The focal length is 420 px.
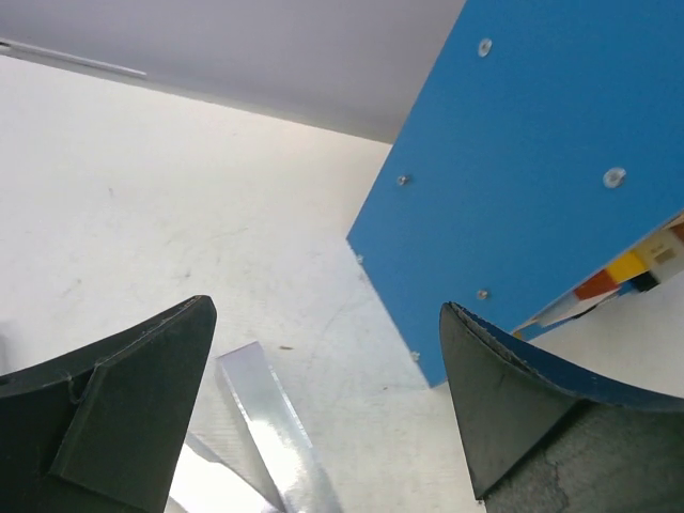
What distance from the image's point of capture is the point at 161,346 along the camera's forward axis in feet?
0.36

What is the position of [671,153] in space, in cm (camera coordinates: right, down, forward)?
(16.9, -5.5, 21.1)

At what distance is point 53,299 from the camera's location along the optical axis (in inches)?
14.53

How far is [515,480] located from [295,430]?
10.41 inches

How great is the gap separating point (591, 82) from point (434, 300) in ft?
0.71

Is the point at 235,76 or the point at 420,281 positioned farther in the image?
the point at 235,76

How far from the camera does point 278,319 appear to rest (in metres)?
0.42

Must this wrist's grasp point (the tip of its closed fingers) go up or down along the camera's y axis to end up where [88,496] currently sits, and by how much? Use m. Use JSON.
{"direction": "down", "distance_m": 0.027}

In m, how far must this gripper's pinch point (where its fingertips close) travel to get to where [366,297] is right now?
0.33

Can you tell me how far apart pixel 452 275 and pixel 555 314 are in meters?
0.09

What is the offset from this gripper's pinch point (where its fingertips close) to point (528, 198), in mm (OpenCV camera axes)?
(135, -60, 138)

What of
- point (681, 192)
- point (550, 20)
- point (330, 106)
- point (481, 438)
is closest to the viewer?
point (481, 438)

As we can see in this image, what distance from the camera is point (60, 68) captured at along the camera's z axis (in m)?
0.53

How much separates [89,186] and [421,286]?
14.39 inches

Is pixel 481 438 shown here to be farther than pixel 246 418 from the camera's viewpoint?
No

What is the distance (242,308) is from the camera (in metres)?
0.42

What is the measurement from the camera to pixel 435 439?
1.316ft

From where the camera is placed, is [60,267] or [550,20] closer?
[550,20]

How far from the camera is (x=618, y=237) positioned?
9.55 inches

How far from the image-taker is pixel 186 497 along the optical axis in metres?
0.28

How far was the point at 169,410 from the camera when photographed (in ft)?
0.37

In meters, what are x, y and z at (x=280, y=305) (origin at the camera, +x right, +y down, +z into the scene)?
(-0.061, 0.045, 0.434)

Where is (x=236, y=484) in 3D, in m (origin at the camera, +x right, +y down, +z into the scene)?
(-0.073, 0.158, 0.294)

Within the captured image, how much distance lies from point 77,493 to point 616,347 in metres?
0.63

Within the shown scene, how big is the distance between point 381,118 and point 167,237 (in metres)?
0.40

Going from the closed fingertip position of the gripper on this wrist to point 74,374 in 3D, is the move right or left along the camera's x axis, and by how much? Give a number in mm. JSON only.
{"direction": "left", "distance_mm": 45}

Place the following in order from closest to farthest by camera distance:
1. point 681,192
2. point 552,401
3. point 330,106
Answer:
point 552,401 < point 681,192 < point 330,106
